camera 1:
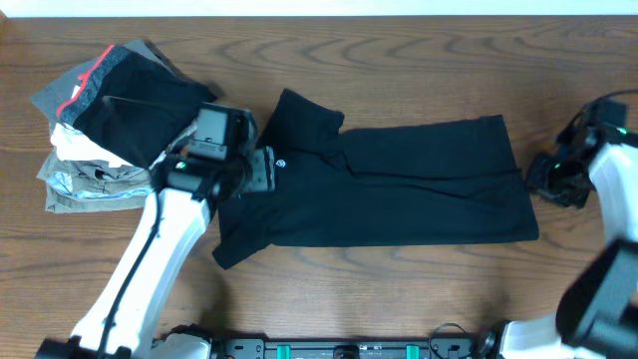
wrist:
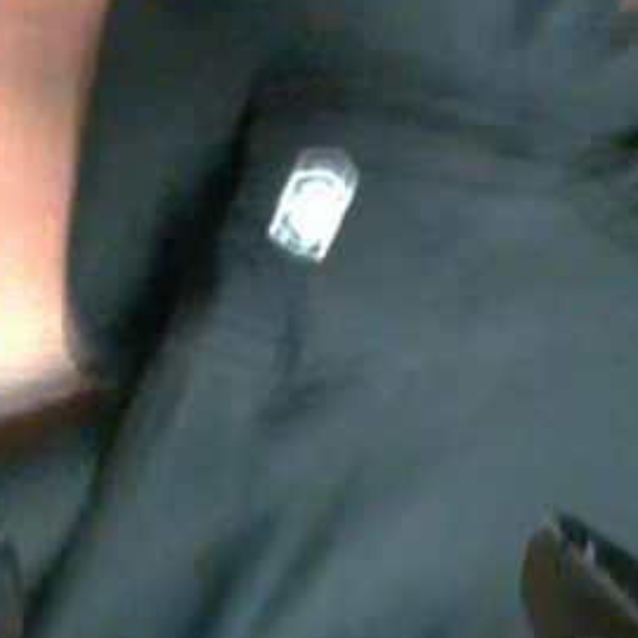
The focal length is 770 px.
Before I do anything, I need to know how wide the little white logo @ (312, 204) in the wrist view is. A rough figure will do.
2 centimeters
